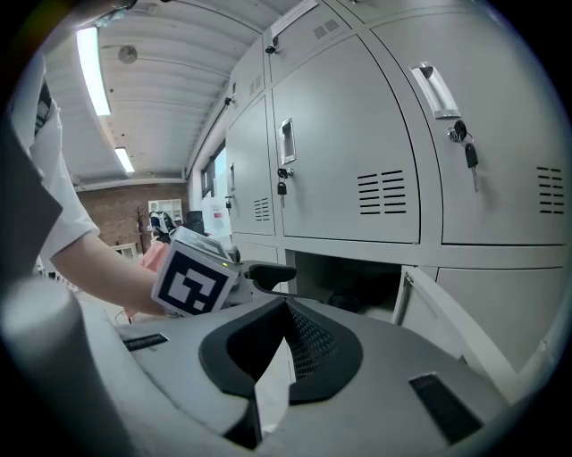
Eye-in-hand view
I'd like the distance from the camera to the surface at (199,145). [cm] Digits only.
233.0

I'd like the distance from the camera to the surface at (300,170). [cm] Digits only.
26.0

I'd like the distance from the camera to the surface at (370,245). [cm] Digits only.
18.6

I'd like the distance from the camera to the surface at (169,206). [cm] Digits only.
335.1

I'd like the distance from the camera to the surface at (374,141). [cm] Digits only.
15.8

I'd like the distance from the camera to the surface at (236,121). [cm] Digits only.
42.9

